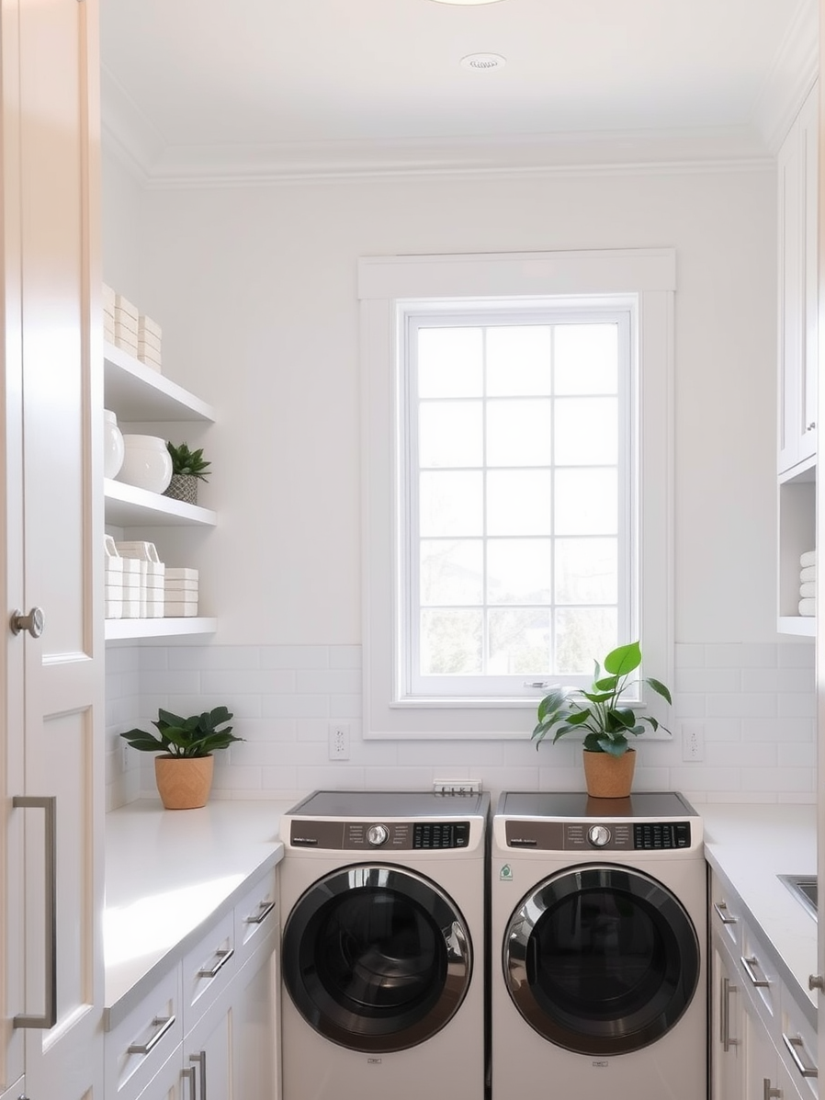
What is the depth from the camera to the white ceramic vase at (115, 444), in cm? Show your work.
Edges: (112, 411), (112, 479)
Physical size parallel to the image plane ≈ 15.7 cm
Apparent size = 479 - 411 = 68 px
Focal length ≈ 1070 px
Depth = focal length × physical size / apparent size = 1070 × 15.7 / 68 = 247.0 cm
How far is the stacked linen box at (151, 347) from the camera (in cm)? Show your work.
Edges: (149, 317), (149, 368)
Physical size parallel to the image plane ≈ 12.9 cm
Apparent size = 368 - 317 = 51 px
Depth = focal length × physical size / apparent size = 1070 × 12.9 / 51 = 270.6 cm
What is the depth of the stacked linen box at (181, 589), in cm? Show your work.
Edges: (181, 567), (181, 617)
Physical size parallel to the image plane ≈ 14.5 cm
Apparent size = 617 - 567 = 50 px
Depth = focal length × physical size / apparent size = 1070 × 14.5 / 50 = 310.3 cm
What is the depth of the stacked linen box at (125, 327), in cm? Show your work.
Edges: (116, 294), (137, 359)
Physical size parallel to the image plane ≈ 16.5 cm
Apparent size = √((137 - 116)² + (359 - 294)²) = 68 px
Depth = focal length × physical size / apparent size = 1070 × 16.5 / 68 = 259.6 cm
